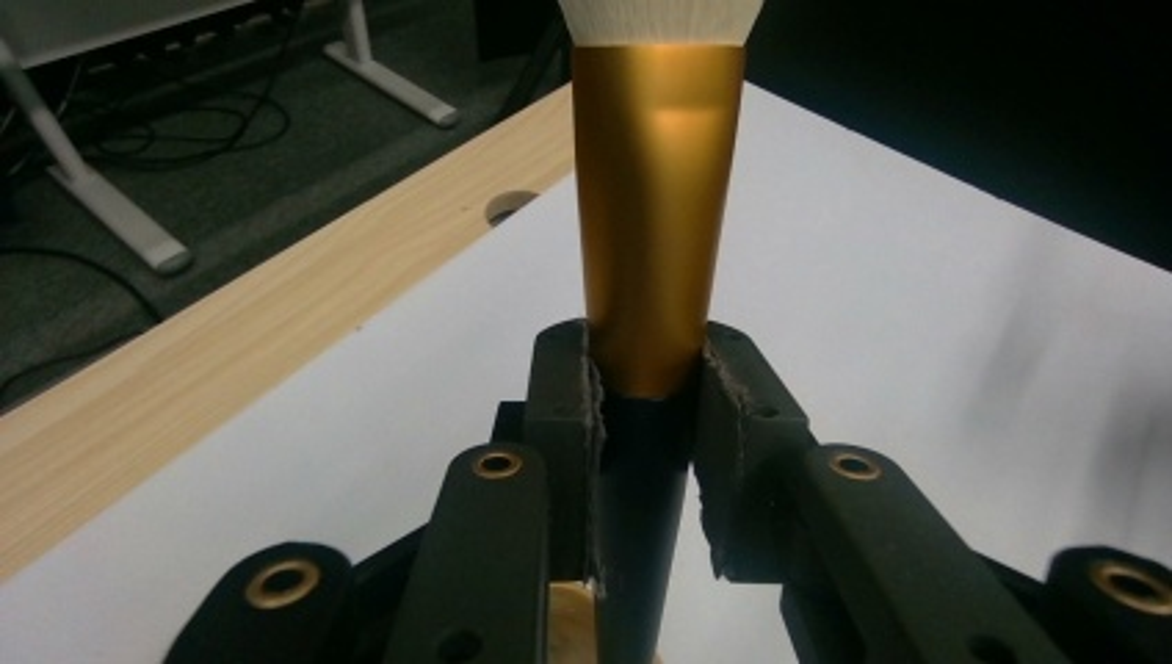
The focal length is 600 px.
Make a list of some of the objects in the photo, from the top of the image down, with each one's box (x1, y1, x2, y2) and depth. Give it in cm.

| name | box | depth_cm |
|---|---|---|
| white metal table leg | [323, 0, 459, 127] | 156.4 |
| black cable | [88, 3, 301, 172] | 130.1 |
| white metal table leg | [0, 39, 193, 274] | 122.9 |
| white paper sheet | [0, 89, 1172, 664] | 35.1 |

